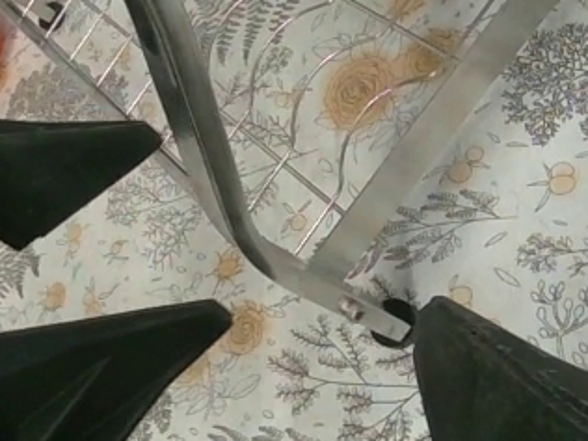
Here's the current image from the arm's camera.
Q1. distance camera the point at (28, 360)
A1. Around 208 millimeters.

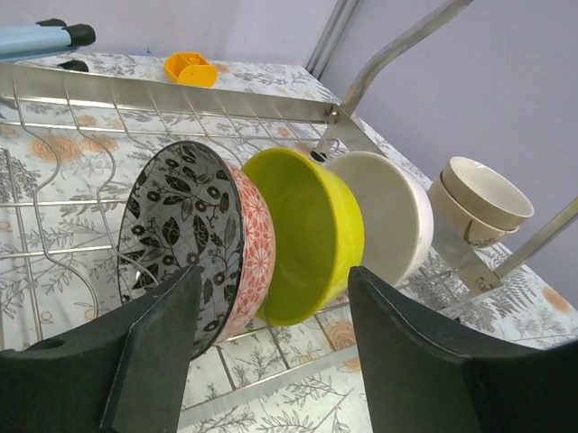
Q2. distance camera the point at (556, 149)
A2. Around 565 millimeters.

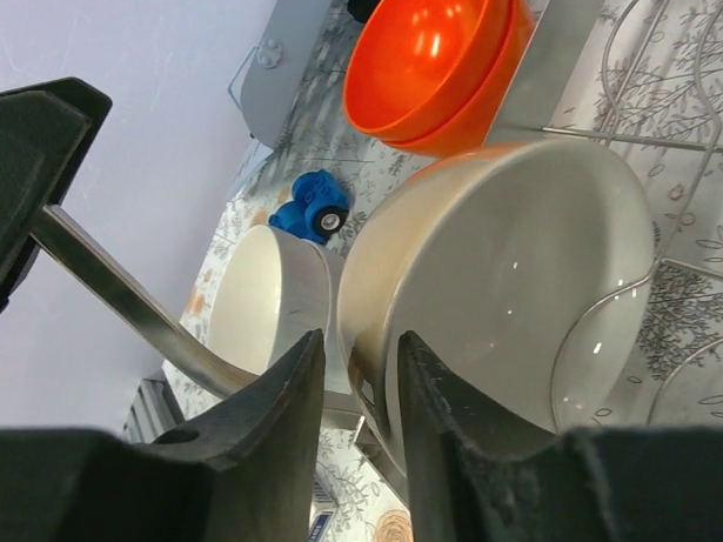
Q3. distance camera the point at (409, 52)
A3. Around 309 millimeters.

